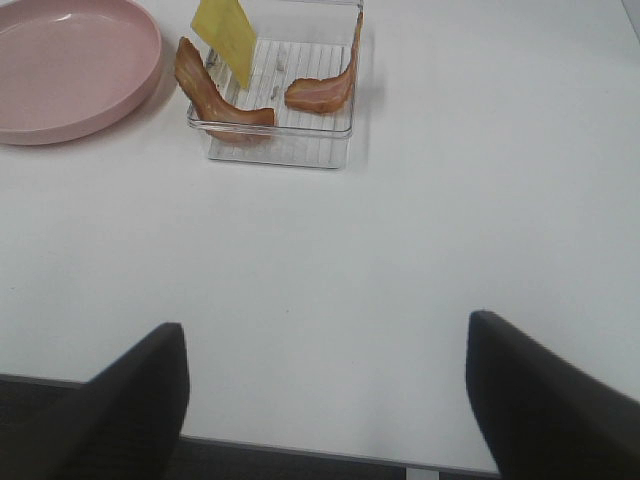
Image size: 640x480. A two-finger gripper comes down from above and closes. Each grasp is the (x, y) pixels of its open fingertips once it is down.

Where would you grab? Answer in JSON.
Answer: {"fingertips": [[247, 161], [258, 97]]}

